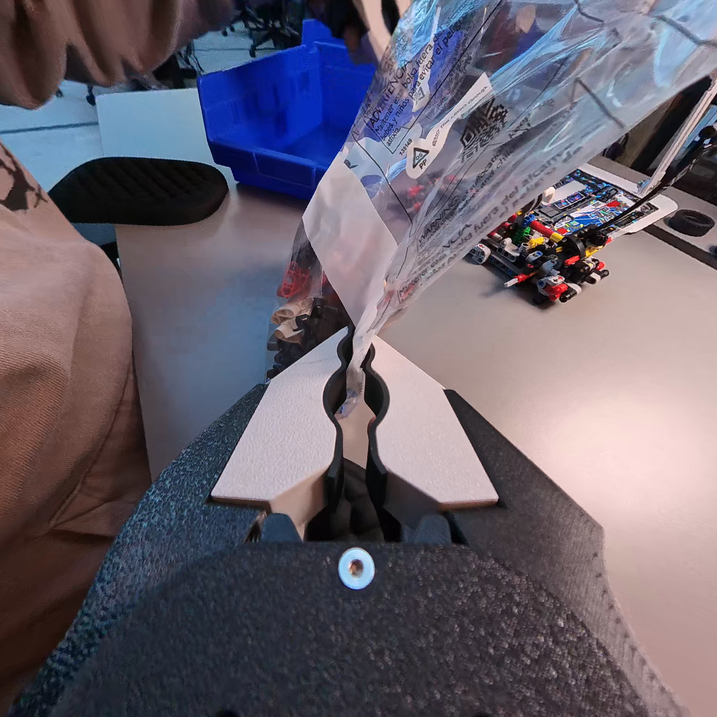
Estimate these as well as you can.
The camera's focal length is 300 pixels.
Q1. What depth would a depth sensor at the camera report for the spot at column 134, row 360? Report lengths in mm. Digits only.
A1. 228

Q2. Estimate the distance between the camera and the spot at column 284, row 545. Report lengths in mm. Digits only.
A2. 52

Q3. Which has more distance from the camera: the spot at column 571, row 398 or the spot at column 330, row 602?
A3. spot at column 571, row 398

